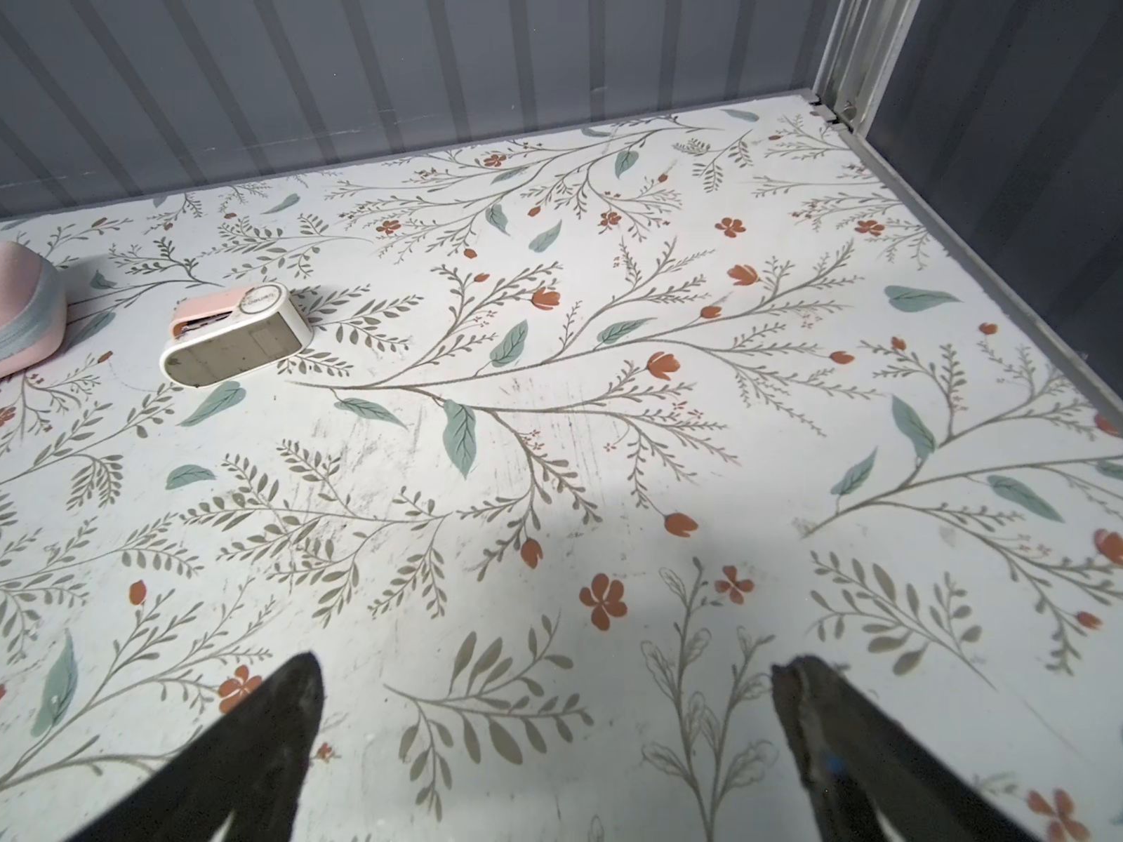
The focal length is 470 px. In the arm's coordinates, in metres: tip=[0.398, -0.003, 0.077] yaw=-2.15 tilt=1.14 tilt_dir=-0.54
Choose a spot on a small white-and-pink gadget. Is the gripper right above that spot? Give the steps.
Small white-and-pink gadget: at (234, 336)
Where the gripper would land: (576, 730)
Gap right in the image ≈ -0.162 m
Gap up in the image ≈ 0.147 m
Image right, in the arm's axes = (cos(yaw), sin(yaw)) = (cos(-2.15), sin(-2.15)) = (-0.547, -0.837)
Image up, in the arm's axes = (-sin(yaw), cos(yaw)) = (0.837, -0.547)
Move = gap right * image right + gap up * image up = -0.162 * (-0.547, -0.837) + 0.147 * (0.837, -0.547) = (0.212, 0.055) m
Goal = tip + move = (0.398, -0.003) + (0.212, 0.055) = (0.610, 0.052) m
Distance to move = sqrt(0.212^2 + 0.055^2) = 0.219 m
Lined up (within 0.02 m)? 0.219 >= 0.02, so no
